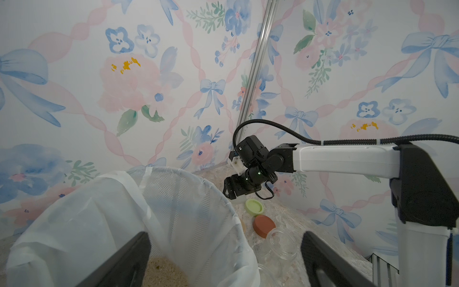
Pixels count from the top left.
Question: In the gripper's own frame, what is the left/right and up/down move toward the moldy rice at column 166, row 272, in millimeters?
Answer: left 134 mm, then down 314 mm

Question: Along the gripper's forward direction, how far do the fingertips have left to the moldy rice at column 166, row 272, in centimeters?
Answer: 14.1 cm

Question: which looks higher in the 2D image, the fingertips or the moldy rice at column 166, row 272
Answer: the fingertips

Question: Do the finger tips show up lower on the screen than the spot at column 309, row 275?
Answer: no

